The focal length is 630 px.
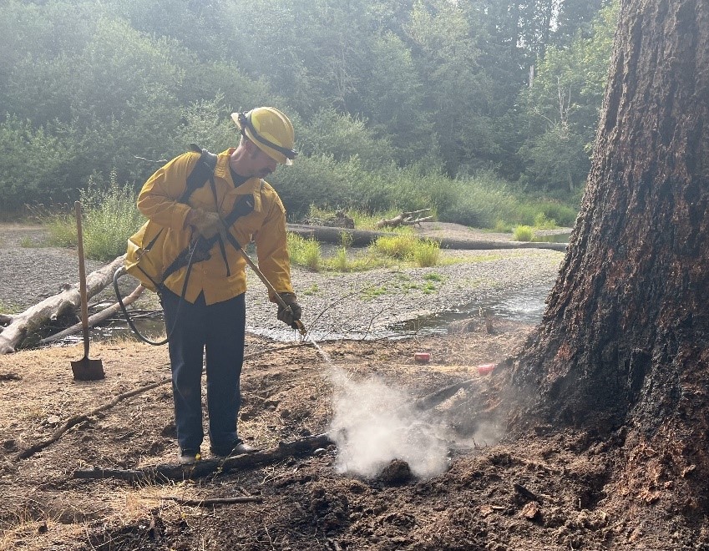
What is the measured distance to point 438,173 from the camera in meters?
30.8

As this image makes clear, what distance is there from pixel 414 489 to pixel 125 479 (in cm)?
154

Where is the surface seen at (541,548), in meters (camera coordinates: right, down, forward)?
(0.66, 0.97, 2.23)

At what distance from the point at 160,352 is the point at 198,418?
2.67m

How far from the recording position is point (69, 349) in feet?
20.6

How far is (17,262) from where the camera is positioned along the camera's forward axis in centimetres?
1131

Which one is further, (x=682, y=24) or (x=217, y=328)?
(x=217, y=328)

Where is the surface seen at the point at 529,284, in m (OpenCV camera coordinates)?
(2.95, 0.15, 10.62)

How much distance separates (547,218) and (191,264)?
88.1 ft

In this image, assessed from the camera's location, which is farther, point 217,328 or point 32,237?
point 32,237

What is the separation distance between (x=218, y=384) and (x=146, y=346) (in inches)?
123

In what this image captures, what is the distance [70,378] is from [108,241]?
23.4 ft

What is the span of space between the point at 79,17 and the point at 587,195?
24.4 metres

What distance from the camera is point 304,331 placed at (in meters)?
3.85

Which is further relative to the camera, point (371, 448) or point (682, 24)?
point (371, 448)

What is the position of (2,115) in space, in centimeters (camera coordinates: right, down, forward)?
(-1160, -527, 2080)

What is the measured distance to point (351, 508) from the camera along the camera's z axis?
271 centimetres

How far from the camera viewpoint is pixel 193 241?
3273 millimetres

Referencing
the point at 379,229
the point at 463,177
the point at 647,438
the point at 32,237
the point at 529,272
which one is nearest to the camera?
the point at 647,438

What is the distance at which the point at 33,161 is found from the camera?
17891 mm

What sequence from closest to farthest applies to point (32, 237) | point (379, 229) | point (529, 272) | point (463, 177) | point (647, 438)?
1. point (647, 438)
2. point (529, 272)
3. point (32, 237)
4. point (379, 229)
5. point (463, 177)

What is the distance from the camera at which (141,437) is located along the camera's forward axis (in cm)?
390

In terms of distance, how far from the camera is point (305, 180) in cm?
1927
